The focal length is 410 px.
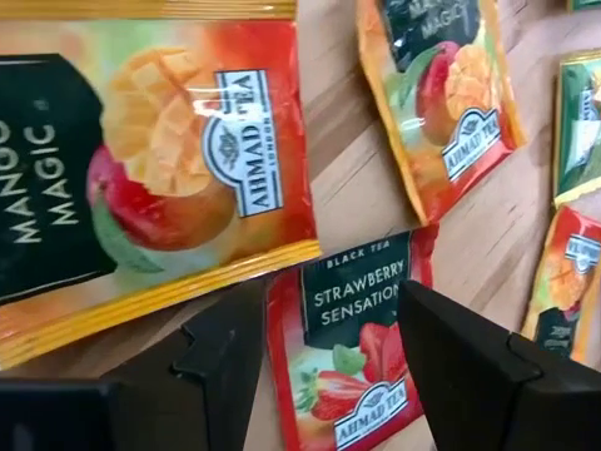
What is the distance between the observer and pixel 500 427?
0.062 m

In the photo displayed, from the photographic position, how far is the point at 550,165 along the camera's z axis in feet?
0.556

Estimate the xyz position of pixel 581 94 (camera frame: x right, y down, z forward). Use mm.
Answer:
(115, -54, 164)

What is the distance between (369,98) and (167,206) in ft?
0.204

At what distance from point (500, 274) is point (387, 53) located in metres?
0.104

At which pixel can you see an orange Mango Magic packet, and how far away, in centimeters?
(113, 163), 7.7 centimeters

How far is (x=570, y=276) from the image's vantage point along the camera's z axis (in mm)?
190

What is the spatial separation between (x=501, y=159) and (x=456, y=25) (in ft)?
0.163

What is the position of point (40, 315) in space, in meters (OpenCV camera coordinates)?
(-0.049, 0.017, 0.076)

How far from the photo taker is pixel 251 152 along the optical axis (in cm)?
9.2

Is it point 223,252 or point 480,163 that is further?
point 480,163

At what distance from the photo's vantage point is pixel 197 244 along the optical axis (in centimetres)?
8.9

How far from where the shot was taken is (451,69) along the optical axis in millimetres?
122

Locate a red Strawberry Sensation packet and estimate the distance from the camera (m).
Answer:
(352, 338), 0.125 m

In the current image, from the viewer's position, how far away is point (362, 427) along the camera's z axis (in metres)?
0.135

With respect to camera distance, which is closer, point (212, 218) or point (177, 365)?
point (177, 365)

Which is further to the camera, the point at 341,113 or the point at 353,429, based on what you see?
the point at 353,429

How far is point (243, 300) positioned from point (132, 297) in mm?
23

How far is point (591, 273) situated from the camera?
0.656 feet
